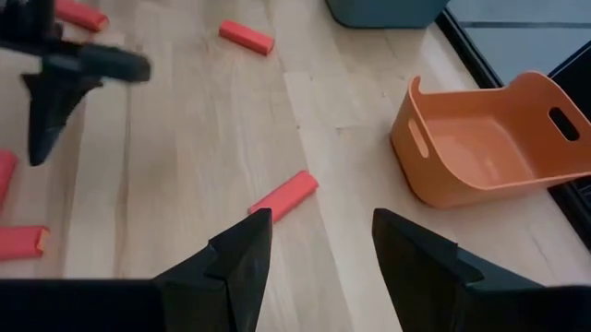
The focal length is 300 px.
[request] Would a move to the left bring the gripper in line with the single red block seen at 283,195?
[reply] Yes
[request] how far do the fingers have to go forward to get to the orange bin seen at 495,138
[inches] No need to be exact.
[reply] Roughly 12 inches
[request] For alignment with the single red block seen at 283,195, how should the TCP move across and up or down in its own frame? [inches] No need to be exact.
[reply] Left by 1 inch, down by 3 inches
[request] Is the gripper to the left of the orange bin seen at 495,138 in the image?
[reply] Yes
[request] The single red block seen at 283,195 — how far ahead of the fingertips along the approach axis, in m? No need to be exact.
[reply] Roughly 0.18 meters
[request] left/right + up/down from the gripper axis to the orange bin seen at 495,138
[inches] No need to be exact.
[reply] Right by 10 inches / down by 2 inches
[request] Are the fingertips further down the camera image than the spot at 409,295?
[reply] No
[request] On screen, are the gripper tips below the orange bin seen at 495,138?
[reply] Yes
